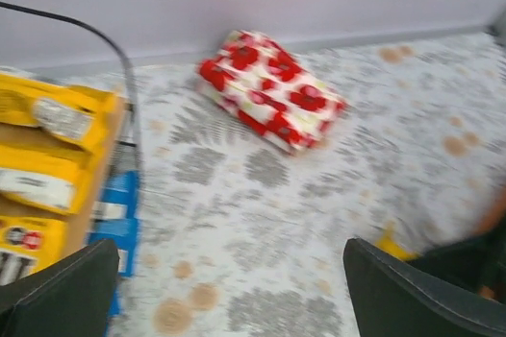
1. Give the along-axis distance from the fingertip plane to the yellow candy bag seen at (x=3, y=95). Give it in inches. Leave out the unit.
6.9
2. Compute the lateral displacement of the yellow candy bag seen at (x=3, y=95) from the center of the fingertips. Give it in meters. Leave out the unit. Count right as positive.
-0.178
